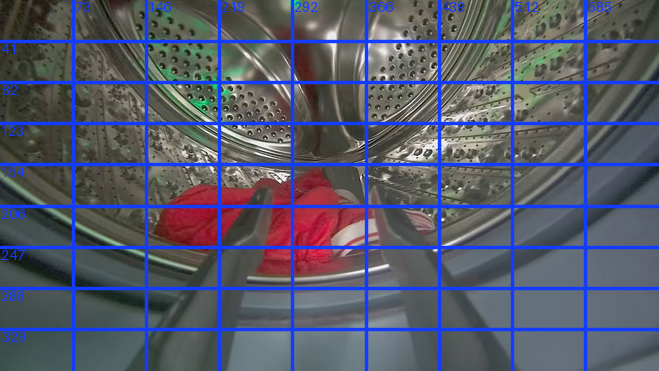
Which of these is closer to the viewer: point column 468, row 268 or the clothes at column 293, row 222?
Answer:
Point column 468, row 268
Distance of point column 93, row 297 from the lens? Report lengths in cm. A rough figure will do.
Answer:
13cm
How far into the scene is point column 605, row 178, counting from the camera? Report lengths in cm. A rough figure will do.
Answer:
10cm
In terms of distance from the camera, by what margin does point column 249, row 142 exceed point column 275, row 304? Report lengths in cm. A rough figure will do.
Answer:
28cm
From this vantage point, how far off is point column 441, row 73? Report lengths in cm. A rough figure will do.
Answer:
39cm
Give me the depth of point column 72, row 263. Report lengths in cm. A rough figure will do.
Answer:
13cm
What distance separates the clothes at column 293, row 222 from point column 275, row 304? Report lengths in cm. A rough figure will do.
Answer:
6cm
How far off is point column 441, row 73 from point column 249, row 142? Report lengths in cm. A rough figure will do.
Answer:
33cm
